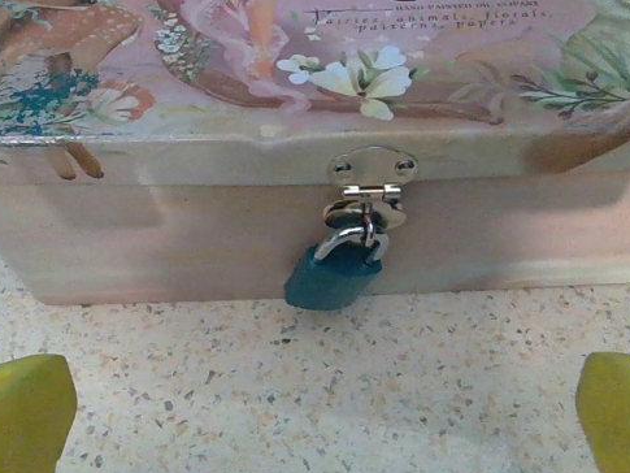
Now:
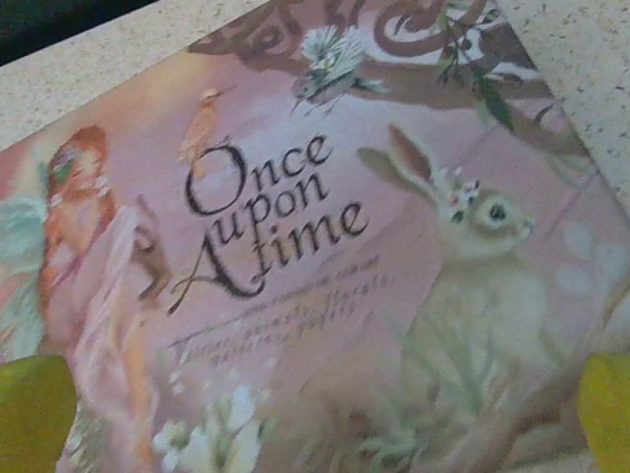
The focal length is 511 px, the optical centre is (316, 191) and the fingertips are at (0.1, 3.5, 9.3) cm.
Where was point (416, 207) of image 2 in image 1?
out of view
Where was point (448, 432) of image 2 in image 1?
[608, 97]
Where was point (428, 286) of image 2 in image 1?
[583, 23]
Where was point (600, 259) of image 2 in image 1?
out of view
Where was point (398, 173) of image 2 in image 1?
out of view
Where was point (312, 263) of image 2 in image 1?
out of view
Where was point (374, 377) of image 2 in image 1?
[535, 59]
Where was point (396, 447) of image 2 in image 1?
[559, 99]
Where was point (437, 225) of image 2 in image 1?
out of view
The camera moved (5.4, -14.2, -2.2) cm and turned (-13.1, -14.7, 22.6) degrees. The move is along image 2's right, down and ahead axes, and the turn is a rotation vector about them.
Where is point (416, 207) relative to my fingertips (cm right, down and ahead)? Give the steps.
In image 1: out of view, so can't triangulate
Depth ≈ 14.6 cm
Right of the camera = (x − centre x) × depth ÷ focal length = (416 − 316) × 14.6 ÷ 511 = 2.9 cm
Down from the camera = (y − centre y) × depth ÷ focal length = (207 − 191) × 14.6 ÷ 511 = 0.5 cm
Offset = (right, down, depth) − fingertips = (2.9, 0.5, 14.6) − (0.1, 3.5, 9.3) = (2.8, -3.0, 5.3) cm
Between the fingers? no
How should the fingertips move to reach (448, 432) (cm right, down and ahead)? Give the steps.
In image 1: (608, 97)
Lens distortion: small
Corrected for the turn = (608, 97) rotated by (13.1, 14.7, -22.6) degrees = (752, -242)
Disparity in y = -242 − 432 = -674 px
Pixels from centre = -242 − 191 = -433 px
Depth = (focal length × move down − pixels from centre × move ahead) ÷ disparity = (511 × (-14.2) − (-433) × (-2.2)) ÷ (-674) = (-7256.2 − 952.6) ÷ (-674) = -8208.8 ÷ (-674) = 12.2 cm
Right of the camera = (x − centre x) × depth ÷ focal length = (448 − 316) × 12.2 ÷ 511 = 3.2 cm
Down from the camera = (y − centre y) × depth ÷ focal length = (432 − 191) × 12.2 ÷ 511 = 5.8 cm
Offset = (right, down, depth) − fingertips = (3.2, 5.8, 12.2) − (0.1, 3.5, 9.3) = (3.1, 2.3, 2.9) cm
Between the fingers? no
